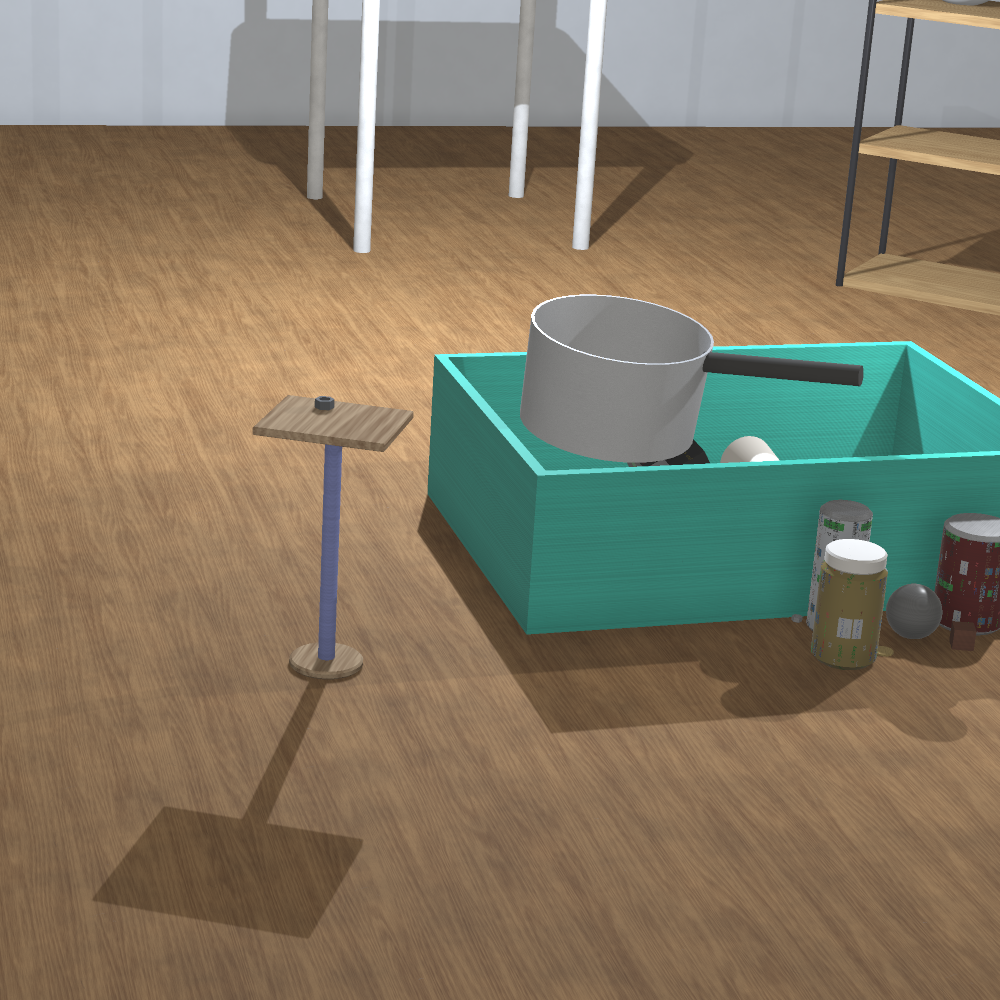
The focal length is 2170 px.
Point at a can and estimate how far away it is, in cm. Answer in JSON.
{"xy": [970, 572], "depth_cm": 221.5}
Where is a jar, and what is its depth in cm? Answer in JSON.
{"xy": [849, 604], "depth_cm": 211.2}
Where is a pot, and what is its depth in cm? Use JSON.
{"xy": [632, 393], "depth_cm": 228.0}
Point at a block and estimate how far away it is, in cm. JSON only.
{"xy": [962, 636], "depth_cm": 220.0}
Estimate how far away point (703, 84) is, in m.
4.74
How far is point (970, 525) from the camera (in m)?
2.23
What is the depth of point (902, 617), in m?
2.20
